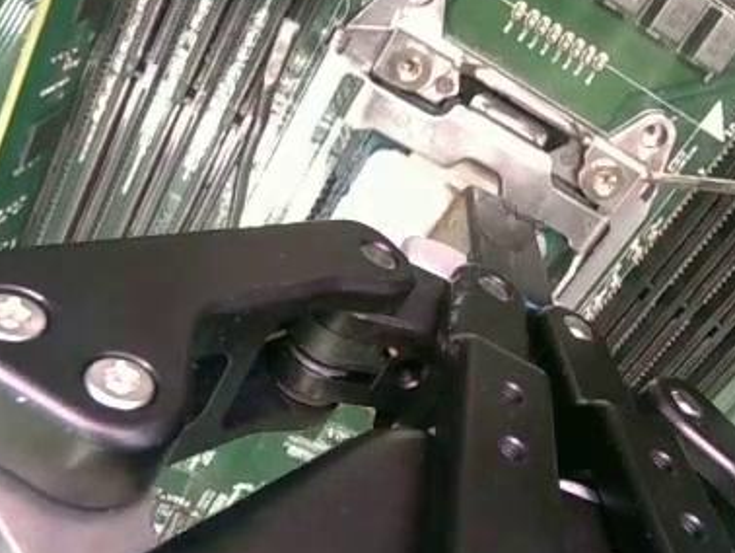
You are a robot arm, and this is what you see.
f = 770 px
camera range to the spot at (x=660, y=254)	17.1cm
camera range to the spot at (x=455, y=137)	15.4cm
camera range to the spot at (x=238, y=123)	16.1cm
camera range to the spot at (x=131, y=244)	8.9cm
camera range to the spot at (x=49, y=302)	7.6cm
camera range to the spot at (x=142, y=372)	7.3cm
